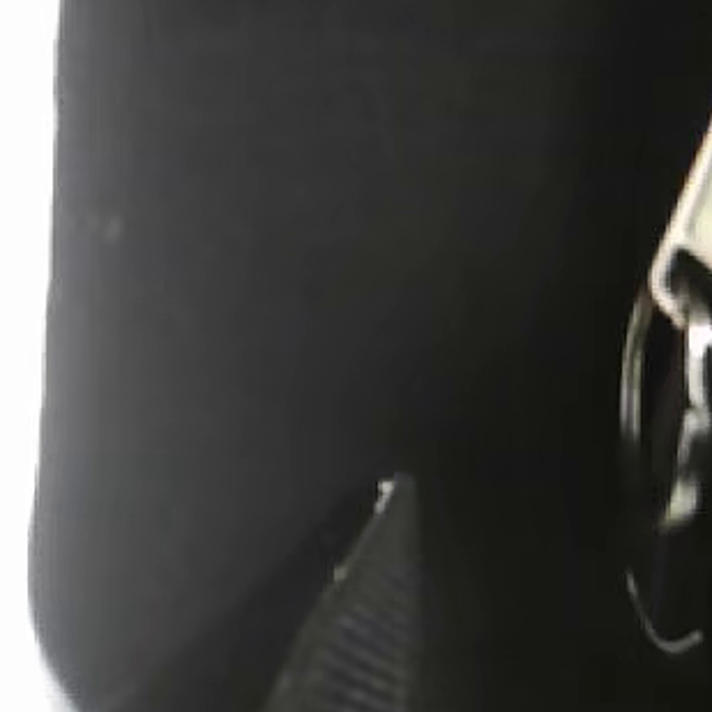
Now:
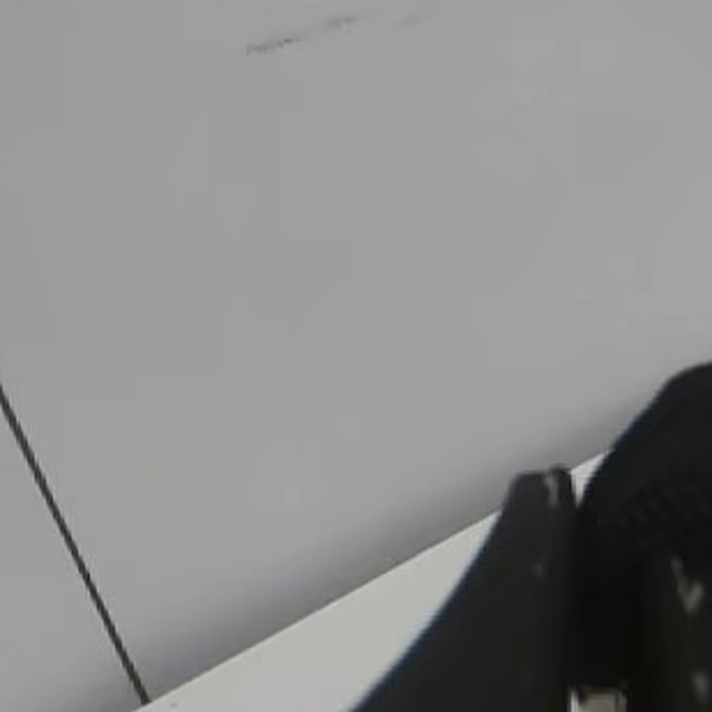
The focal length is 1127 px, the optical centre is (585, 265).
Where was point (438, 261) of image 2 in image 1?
out of view
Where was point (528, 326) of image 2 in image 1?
out of view
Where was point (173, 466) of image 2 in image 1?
out of view
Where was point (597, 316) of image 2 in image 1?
out of view
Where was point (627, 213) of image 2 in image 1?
out of view
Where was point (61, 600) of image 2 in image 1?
out of view
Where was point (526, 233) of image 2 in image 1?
out of view
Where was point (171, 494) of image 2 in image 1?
out of view
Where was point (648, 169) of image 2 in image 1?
out of view
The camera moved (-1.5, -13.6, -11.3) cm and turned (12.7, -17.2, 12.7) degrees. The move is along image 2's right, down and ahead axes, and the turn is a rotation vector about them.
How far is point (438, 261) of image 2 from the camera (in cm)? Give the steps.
In image 1: out of view, so can't triangulate
Depth by eye ≈ 56.7 cm
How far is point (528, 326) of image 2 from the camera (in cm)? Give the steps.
In image 1: out of view, so can't triangulate
Depth by eye ≈ 61.3 cm
